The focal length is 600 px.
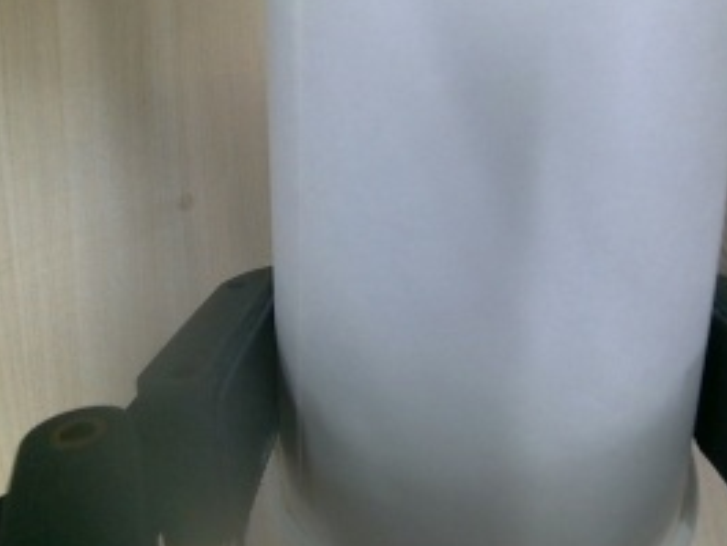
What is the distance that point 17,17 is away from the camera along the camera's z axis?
0.24m

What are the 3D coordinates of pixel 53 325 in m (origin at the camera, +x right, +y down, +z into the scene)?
(-0.108, 0.018, 0.221)

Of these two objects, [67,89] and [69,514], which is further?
[67,89]

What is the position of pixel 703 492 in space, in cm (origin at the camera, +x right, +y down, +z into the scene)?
(11.6, 7.5, 19.2)

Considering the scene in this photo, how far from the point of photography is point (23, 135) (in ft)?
0.77

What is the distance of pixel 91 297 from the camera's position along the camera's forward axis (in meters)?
0.22

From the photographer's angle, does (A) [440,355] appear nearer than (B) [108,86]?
Yes

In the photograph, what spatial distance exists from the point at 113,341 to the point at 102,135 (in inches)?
3.04

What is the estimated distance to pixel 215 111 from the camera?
231mm

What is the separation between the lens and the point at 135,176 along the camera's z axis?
228 millimetres

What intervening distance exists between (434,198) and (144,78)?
21.3cm

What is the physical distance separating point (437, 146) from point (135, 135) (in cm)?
20.4

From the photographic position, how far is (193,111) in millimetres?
231

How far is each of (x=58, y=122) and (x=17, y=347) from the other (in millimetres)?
84

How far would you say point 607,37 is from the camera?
0.05 metres

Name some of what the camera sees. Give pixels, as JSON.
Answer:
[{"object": "cup", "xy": [489, 215]}]

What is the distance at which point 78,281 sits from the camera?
0.22 metres
